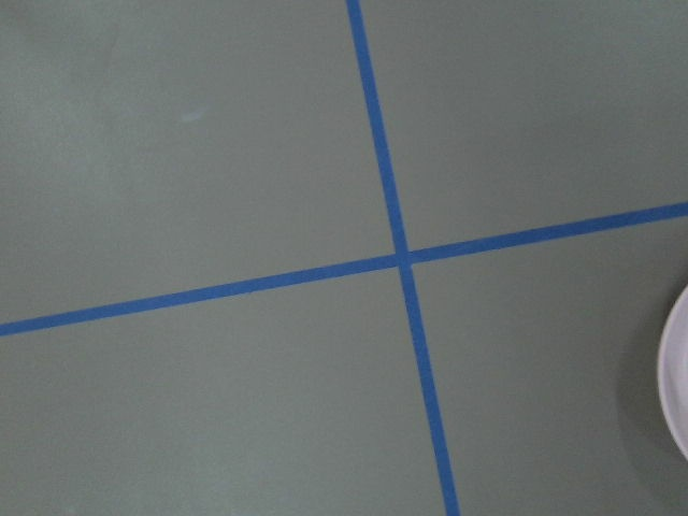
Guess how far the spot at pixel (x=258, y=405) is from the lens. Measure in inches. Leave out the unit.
15.4
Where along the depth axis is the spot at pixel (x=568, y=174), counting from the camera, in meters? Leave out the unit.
0.364
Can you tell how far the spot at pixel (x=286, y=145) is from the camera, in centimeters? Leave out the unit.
38.7
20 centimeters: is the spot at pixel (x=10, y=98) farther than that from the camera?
Yes
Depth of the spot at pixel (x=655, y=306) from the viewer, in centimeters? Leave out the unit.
35.8
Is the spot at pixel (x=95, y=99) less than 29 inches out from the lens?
Yes
